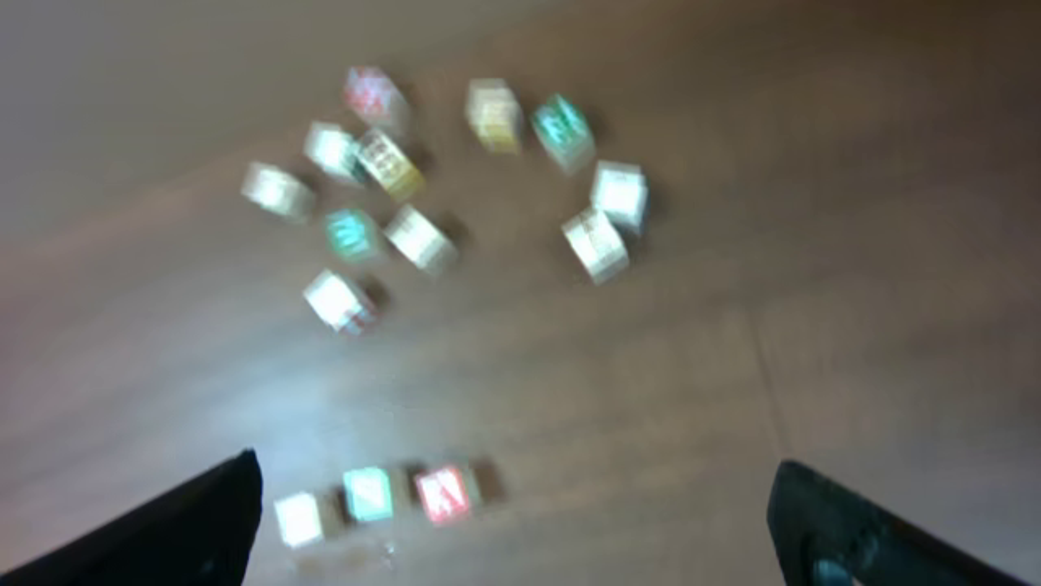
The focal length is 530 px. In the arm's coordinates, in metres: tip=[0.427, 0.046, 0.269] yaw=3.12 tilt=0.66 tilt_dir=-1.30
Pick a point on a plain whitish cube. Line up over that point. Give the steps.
Plain whitish cube: pixel (620, 188)
Spot straight below the gripper: (604, 423)
Error right in the image ≈ 0.017 m
Error up in the image ≈ 0.160 m
Image right, in the arm's axes = (cos(yaw), sin(yaw)) = (cos(3.12), sin(3.12)) = (-1.000, 0.022)
Image up, in the arm's axes = (-sin(yaw), cos(yaw)) = (-0.022, -1.000)
Move = error right × image right + error up × image up = 0.017 × (-1.000, 0.022) + 0.160 × (-0.022, -1.000) = (-0.021, -0.160) m
Goal = tip + move = (0.427, 0.046) + (-0.021, -0.160) = (0.406, -0.114) m
Distance to move = √((-0.021)² + (-0.160)²) = 0.161 m
Lined up before moving (within 0.02 m)? 0.161 ≥ 0.02, so no
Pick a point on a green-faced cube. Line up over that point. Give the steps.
Green-faced cube: pixel (558, 121)
Spot straight below the gripper: (604, 423)
Error right in the image ≈ -0.027 m
Error up in the image ≈ 0.217 m
Image right, in the arm's axes = (cos(yaw), sin(yaw)) = (cos(3.12), sin(3.12)) = (-1.000, 0.022)
Image up, in the arm's axes = (-sin(yaw), cos(yaw)) = (-0.022, -1.000)
Move = error right × image right + error up × image up = -0.027 × (-1.000, 0.022) + 0.217 × (-0.022, -1.000) = (0.022, -0.218) m
Goal = tip + move = (0.427, 0.046) + (0.022, -0.218) = (0.449, -0.172) m
Distance to move = √(0.022² + (-0.218)²) = 0.219 m
Lined up before moving (within 0.02 m)? 0.219 ≥ 0.02, so no
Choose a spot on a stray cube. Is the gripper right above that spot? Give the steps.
Stray cube: pixel (594, 238)
Spot straight below the gripper: (604, 423)
Error right in the image ≈ -0.002 m
Error up in the image ≈ 0.125 m
Image right, in the arm's axes = (cos(yaw), sin(yaw)) = (cos(3.12), sin(3.12)) = (-1.000, 0.022)
Image up, in the arm's axes = (-sin(yaw), cos(yaw)) = (-0.022, -1.000)
Move = error right × image right + error up × image up = -0.002 × (-1.000, 0.022) + 0.125 × (-0.022, -1.000) = (-0.001, -0.125) m
Goal = tip + move = (0.427, 0.046) + (-0.001, -0.125) = (0.426, -0.079) m
Distance to move = √((-0.001)² + (-0.125)²) = 0.125 m
Lined up (within 0.02 m)? 0.125 ≥ 0.02, so no
